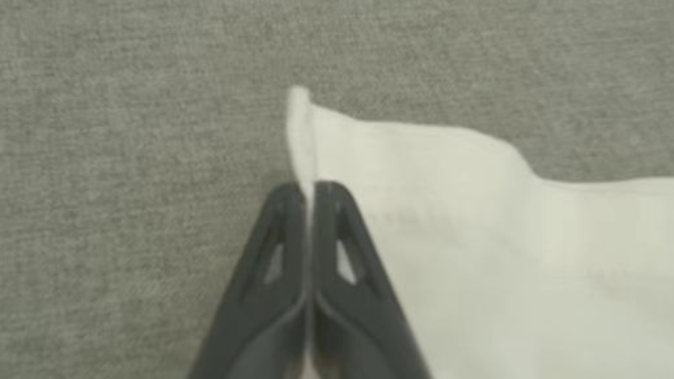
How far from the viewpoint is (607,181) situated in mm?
155

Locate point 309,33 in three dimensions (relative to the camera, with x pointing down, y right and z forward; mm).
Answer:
(-40, -7, 161)

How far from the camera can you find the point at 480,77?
0.542 ft

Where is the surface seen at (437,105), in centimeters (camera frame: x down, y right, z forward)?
(-2.1, 2.4, 15.6)

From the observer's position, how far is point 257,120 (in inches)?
5.56

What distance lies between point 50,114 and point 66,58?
17mm

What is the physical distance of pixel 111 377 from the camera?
0.106 metres

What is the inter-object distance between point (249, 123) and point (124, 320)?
0.051 meters

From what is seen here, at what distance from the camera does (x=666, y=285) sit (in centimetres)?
14.0

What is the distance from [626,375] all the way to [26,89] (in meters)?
0.134

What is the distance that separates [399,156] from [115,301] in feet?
0.213

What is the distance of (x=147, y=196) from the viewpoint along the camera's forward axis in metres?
0.125

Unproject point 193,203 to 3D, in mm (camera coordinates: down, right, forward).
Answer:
(3, -29, 127)

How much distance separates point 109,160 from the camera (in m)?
0.127

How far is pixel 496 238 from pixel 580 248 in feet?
0.067

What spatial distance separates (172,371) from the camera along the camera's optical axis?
0.357 ft

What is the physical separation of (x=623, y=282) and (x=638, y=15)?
97 mm

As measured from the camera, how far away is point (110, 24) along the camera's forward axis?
148mm
